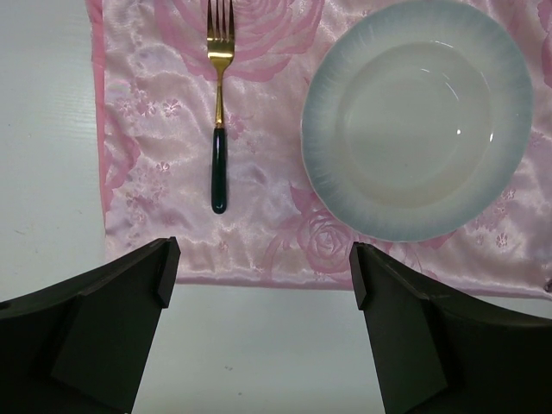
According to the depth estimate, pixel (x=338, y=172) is 31.6 cm from the camera.
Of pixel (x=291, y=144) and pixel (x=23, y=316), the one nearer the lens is pixel (x=23, y=316).
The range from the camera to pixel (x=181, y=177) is 33.0 cm.
